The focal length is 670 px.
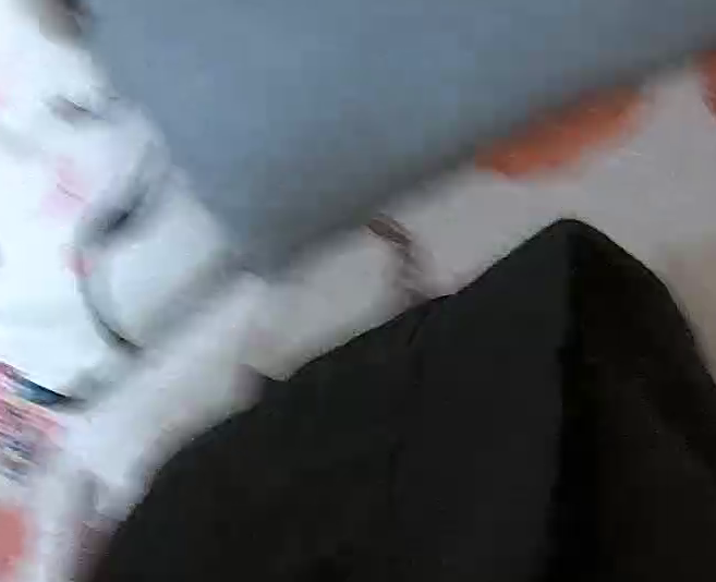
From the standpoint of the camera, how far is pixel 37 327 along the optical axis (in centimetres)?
38.4

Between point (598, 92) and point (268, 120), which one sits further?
point (268, 120)

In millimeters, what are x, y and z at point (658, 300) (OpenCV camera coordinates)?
(69, 0, 145)

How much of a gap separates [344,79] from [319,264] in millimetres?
85

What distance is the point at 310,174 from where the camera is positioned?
28.9 cm

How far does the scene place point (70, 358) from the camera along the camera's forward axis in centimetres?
39.1

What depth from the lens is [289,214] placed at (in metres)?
0.301

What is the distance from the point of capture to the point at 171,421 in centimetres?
33.1

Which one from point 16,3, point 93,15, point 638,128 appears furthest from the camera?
point 16,3

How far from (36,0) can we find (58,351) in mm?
218

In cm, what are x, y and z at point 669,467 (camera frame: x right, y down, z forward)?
(5.9, 3.2, 11.4)

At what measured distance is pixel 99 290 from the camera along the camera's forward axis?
1.191ft

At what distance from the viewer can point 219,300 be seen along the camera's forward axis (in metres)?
0.367

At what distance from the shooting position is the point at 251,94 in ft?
0.938

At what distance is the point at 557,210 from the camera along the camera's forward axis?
0.683ft

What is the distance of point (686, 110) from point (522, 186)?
0.063 m

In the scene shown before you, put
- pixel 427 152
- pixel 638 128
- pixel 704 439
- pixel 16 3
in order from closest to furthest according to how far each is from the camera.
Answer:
pixel 704 439, pixel 638 128, pixel 427 152, pixel 16 3

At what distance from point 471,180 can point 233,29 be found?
125 millimetres

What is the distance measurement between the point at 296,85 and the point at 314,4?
3.6cm

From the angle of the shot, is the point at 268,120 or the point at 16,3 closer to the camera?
the point at 268,120

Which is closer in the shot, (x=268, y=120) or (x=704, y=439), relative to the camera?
(x=704, y=439)

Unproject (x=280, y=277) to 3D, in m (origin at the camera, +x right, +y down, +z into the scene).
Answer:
(-0.037, -0.007, 0.323)

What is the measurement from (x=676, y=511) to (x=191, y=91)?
0.885 feet
